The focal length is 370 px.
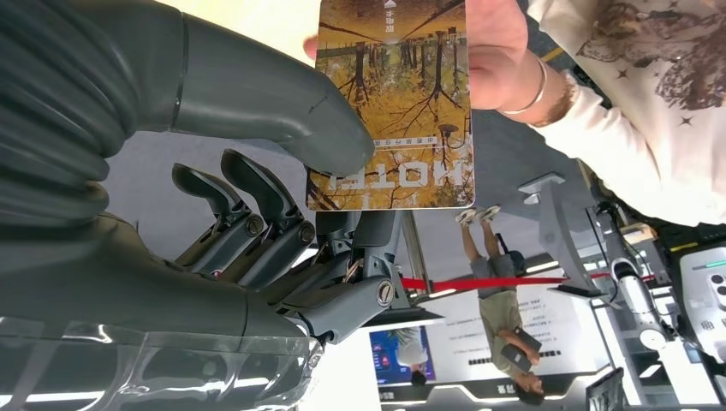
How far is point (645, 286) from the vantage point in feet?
5.161

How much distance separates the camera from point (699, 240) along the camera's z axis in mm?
1478

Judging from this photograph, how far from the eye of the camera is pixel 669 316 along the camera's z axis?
153.3cm

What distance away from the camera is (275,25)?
410mm

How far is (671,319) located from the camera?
4.997 feet

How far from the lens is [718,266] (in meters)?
1.369

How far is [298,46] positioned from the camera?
0.442 meters
